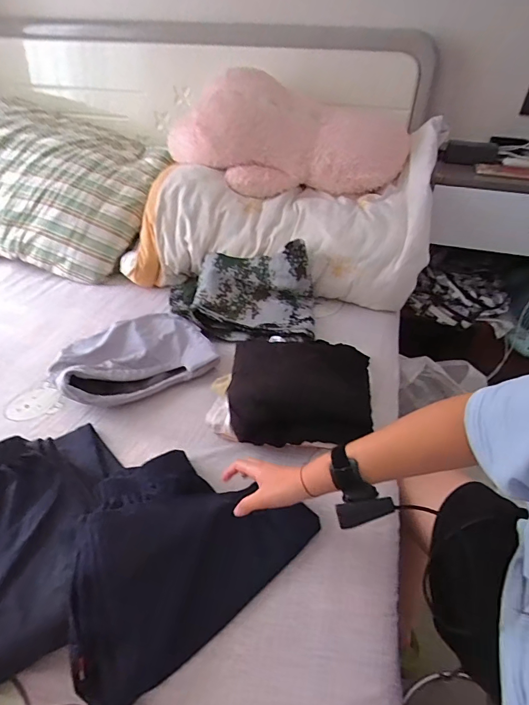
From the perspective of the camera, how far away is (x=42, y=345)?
0.94 meters

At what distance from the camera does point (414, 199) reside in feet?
3.89

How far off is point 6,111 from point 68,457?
4.201 feet

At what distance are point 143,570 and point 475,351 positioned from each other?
1.28m

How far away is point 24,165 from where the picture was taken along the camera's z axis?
3.810 ft

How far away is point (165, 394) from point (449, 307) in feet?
3.04

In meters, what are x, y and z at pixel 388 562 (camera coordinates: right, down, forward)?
(0.178, 0.302, 0.570)

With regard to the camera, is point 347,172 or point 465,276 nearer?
point 347,172

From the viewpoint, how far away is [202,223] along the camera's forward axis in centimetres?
111.1

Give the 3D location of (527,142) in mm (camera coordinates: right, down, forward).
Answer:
(856, -683, 1304)

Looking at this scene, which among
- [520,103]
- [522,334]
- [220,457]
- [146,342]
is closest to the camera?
[220,457]

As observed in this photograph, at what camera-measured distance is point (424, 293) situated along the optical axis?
4.239 ft

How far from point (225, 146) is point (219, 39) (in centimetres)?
75.7

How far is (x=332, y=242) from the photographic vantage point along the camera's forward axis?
1.07 m

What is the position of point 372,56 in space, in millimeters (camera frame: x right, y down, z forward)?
(346, -953, 1291)

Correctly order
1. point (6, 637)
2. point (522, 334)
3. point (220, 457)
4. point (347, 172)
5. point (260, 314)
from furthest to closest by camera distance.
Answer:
point (522, 334) → point (347, 172) → point (260, 314) → point (220, 457) → point (6, 637)

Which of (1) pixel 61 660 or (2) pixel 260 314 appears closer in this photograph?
(1) pixel 61 660

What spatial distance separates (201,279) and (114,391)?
41.3 cm

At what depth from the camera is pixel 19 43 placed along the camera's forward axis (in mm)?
1864

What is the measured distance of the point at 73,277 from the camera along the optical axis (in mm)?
1161

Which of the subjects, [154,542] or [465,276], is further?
[465,276]

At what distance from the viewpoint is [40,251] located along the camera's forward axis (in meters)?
1.12

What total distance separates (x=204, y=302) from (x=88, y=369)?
374 millimetres
